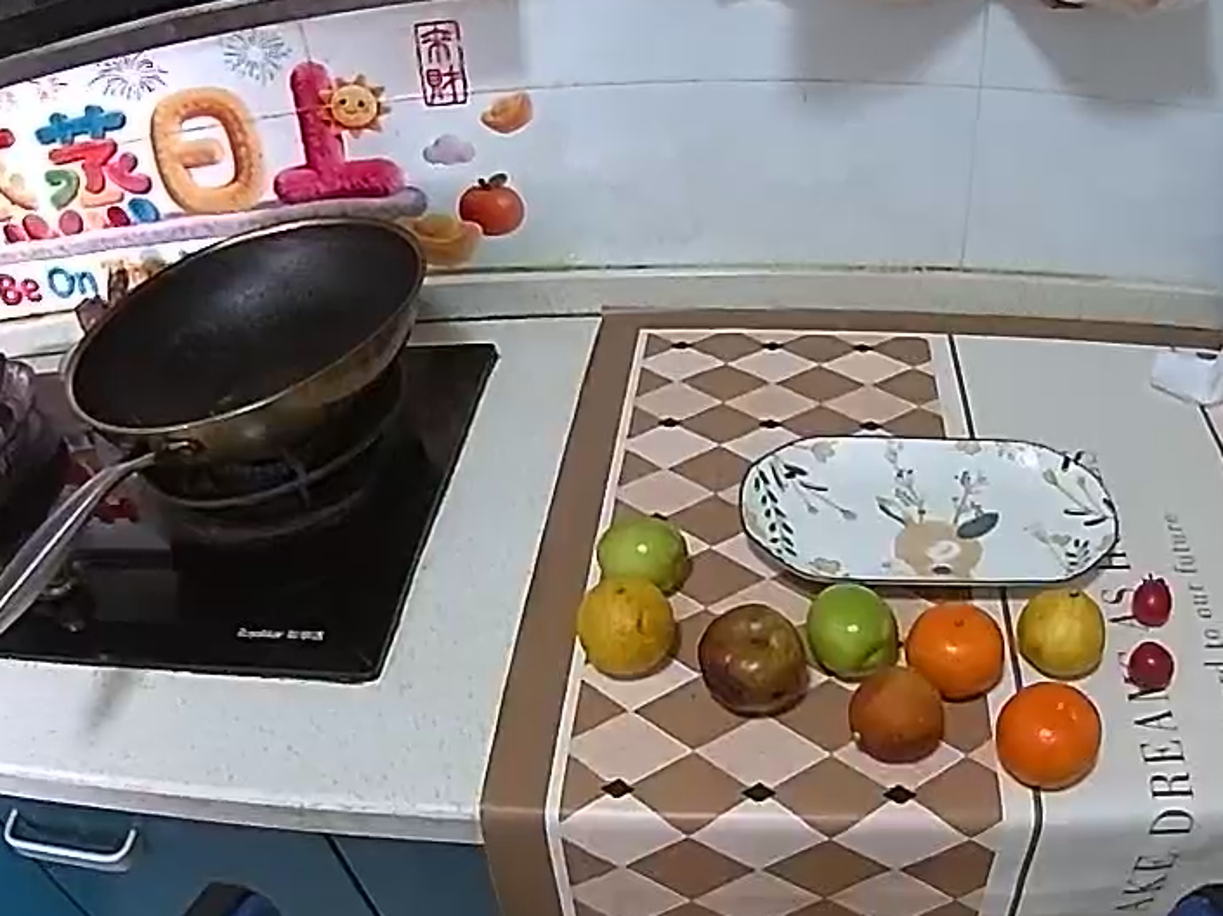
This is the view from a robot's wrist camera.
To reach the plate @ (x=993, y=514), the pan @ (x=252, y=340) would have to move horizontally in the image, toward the right.
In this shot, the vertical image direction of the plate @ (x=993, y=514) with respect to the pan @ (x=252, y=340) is down.
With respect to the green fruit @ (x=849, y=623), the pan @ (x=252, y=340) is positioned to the left in the frame.
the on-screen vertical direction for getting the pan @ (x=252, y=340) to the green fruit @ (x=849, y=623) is down
